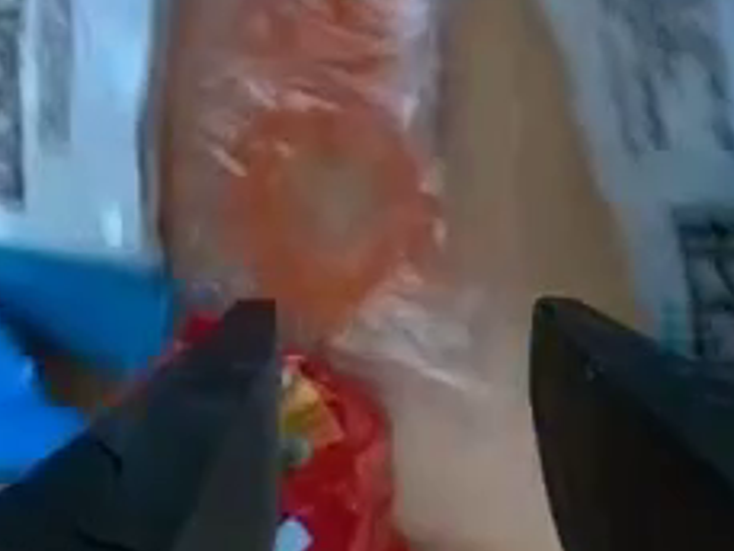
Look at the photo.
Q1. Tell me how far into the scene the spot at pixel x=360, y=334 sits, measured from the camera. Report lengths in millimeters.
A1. 121 mm

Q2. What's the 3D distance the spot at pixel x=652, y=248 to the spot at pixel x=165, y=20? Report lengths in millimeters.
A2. 56 mm

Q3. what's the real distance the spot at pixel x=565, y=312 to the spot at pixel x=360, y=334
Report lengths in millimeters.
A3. 27 mm

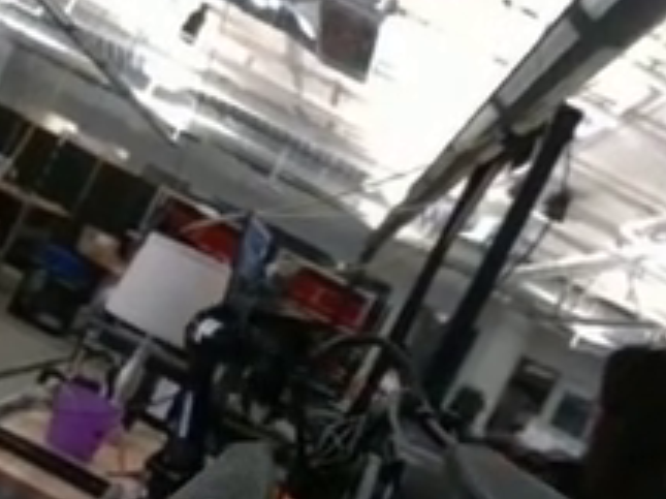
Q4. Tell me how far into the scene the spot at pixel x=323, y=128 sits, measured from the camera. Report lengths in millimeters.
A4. 5822 mm

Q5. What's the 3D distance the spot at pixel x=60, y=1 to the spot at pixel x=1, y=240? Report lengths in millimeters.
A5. 1429 mm

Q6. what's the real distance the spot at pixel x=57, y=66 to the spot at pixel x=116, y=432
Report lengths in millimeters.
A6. 4146 mm

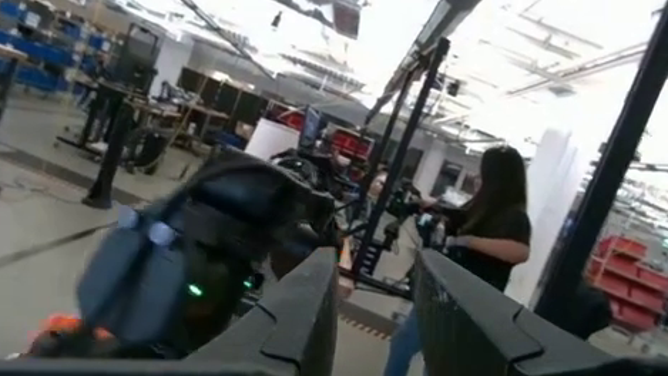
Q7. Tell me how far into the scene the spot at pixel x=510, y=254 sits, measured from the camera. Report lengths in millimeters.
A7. 1975 mm

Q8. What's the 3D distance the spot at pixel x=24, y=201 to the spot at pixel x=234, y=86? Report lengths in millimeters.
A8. 2813 mm

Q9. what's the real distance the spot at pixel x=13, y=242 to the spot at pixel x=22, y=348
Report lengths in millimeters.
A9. 1225 mm

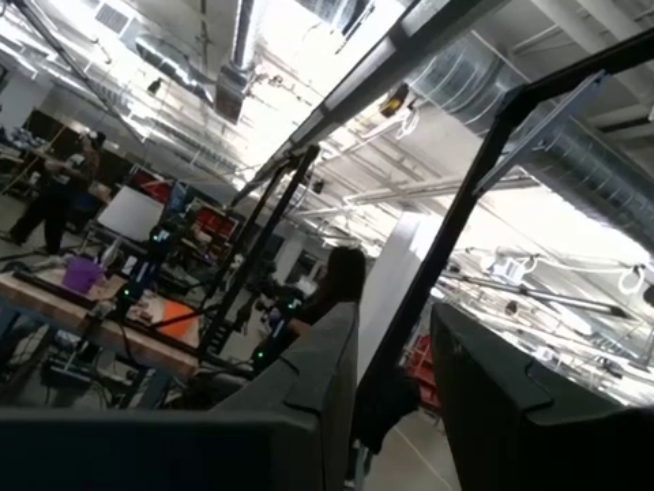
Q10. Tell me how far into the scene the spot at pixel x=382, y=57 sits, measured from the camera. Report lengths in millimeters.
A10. 1945 mm

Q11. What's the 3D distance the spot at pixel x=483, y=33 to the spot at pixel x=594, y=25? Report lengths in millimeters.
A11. 632 mm

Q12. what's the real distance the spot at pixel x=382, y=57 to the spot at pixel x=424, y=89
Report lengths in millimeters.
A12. 699 mm

